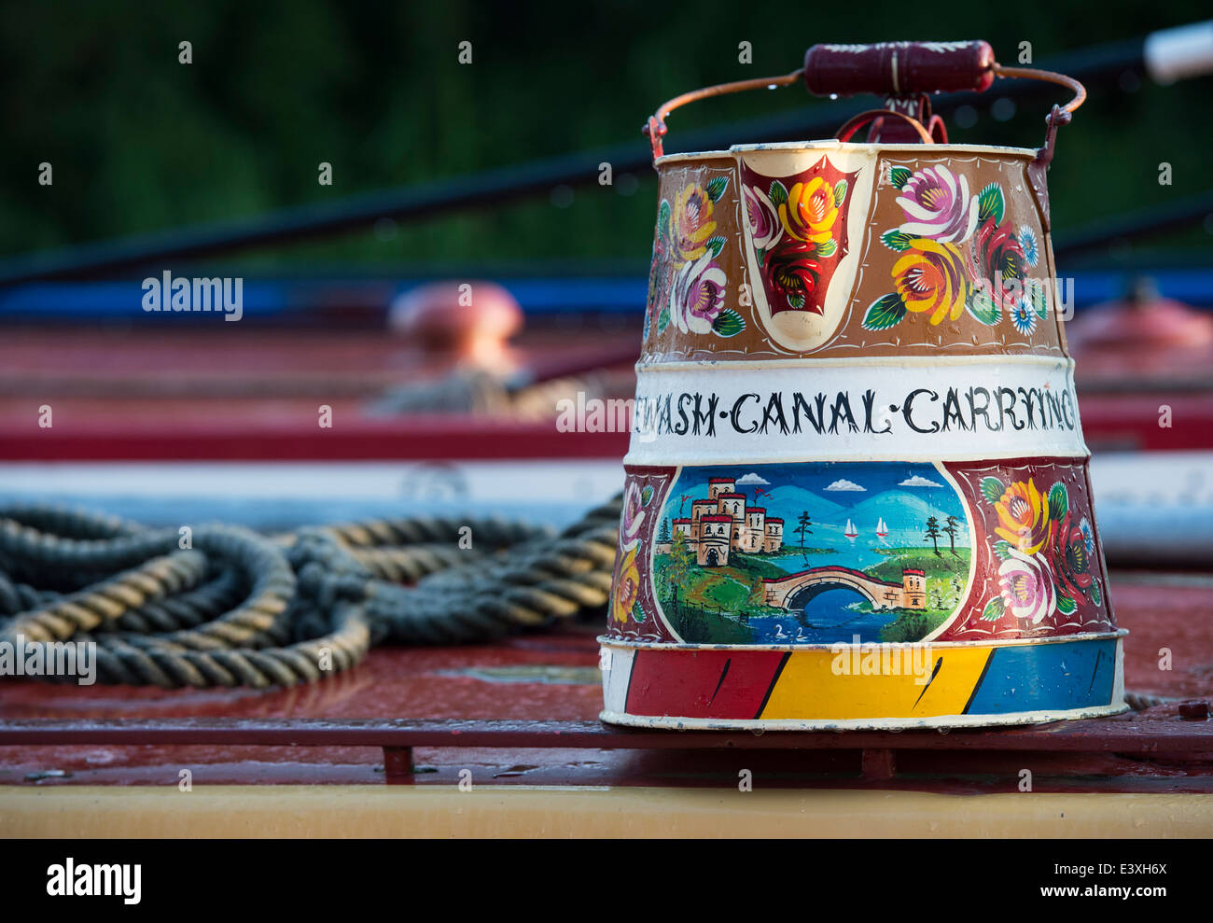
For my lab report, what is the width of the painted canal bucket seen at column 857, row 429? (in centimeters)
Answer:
22.6 centimeters.
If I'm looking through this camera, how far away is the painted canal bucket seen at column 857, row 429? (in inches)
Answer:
51.5 inches.
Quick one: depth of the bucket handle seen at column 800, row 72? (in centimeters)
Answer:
144.3 centimeters.
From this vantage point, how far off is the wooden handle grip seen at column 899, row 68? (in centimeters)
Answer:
138.2 centimeters.
